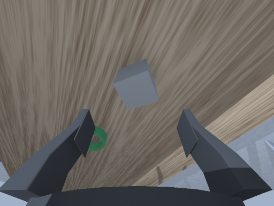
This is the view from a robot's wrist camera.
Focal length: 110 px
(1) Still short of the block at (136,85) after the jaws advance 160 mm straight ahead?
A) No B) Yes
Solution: A
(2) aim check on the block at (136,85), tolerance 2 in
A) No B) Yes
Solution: B
